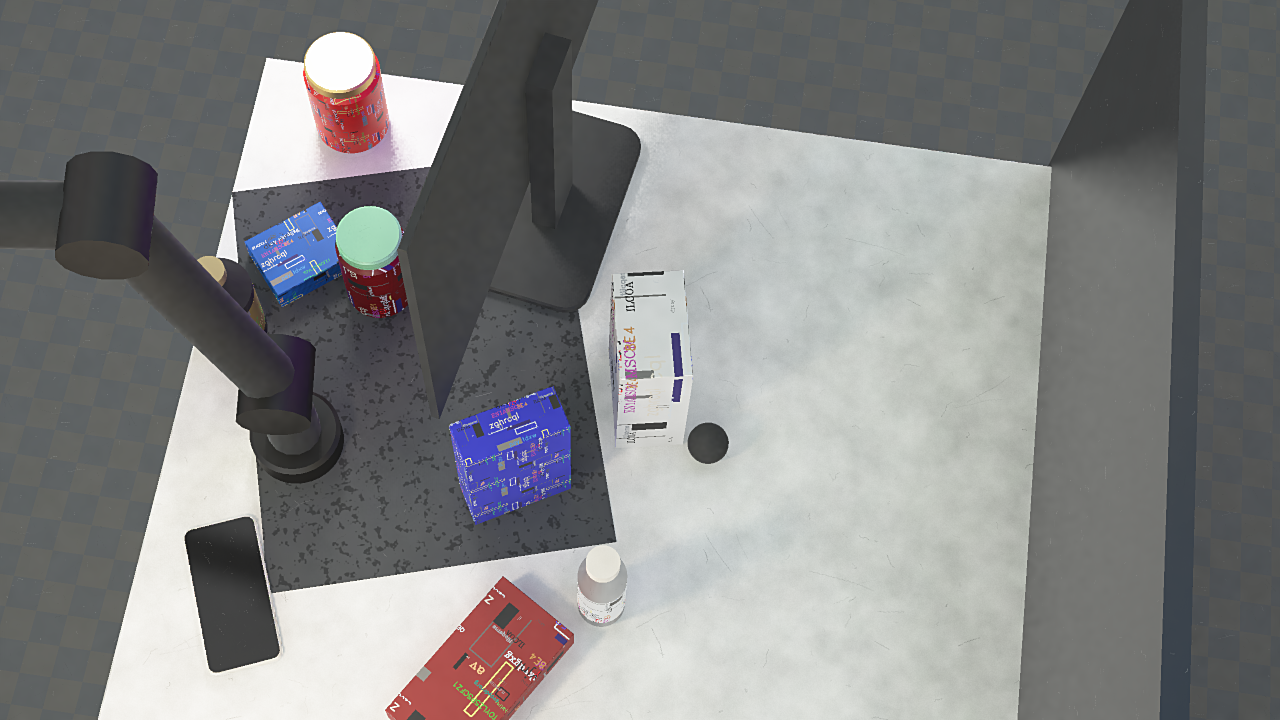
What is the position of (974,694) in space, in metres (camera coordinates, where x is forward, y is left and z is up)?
(1.707, -0.309, -0.309)

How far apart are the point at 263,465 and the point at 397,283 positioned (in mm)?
214

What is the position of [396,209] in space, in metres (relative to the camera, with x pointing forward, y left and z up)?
(1.879, 0.248, 0.153)

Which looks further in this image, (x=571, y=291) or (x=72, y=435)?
(x=72, y=435)

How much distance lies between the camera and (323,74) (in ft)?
5.895

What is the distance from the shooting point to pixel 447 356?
5.396 ft

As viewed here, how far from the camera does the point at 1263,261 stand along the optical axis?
8.517 ft

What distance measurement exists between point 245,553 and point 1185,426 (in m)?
0.873

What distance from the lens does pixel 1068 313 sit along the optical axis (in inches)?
68.10

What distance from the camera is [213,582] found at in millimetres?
1717

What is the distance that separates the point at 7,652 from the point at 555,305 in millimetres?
967

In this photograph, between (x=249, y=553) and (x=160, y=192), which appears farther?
(x=160, y=192)

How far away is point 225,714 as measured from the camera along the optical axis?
5.508ft

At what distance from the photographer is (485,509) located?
1724 millimetres

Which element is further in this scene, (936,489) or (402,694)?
(936,489)

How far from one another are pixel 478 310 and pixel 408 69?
1032 millimetres

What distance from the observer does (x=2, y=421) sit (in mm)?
2446
